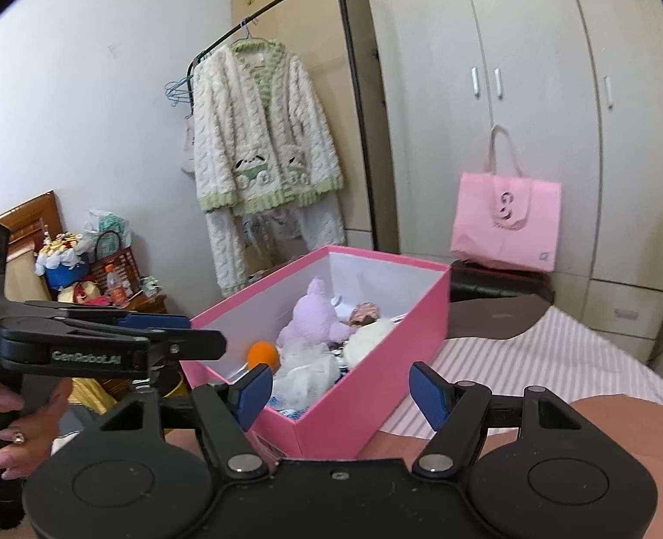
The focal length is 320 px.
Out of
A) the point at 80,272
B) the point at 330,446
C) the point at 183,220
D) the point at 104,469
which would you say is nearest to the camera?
the point at 104,469

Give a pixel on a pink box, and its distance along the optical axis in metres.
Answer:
[370, 381], 0.266 metres

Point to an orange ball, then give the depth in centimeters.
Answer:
[262,355], 37.7 centimeters

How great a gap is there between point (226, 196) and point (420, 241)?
679 mm

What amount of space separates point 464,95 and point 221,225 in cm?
90.3

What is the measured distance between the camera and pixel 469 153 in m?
0.901

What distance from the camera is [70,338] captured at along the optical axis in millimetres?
104

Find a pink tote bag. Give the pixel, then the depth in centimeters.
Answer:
[507, 222], 80.8 centimeters

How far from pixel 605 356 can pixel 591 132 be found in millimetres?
712

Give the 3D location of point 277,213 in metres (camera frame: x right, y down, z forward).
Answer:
(-0.254, -0.267, 1.504)

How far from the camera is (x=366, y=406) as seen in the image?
10.64 inches

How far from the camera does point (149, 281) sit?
4.026 feet

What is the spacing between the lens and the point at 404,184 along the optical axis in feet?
3.523

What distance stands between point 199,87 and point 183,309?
43.96 inches

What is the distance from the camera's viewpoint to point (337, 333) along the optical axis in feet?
1.217

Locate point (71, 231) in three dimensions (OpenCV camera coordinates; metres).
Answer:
(-1.155, -0.200, 1.086)

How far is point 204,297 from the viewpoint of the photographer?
1.666 metres

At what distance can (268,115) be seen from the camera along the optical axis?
1.057 m

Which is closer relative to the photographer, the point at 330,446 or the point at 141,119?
the point at 330,446

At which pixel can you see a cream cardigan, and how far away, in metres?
(259, 140), 1.024 metres

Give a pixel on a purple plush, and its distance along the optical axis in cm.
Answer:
(311, 318), 38.7 cm

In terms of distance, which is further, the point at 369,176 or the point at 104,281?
the point at 104,281
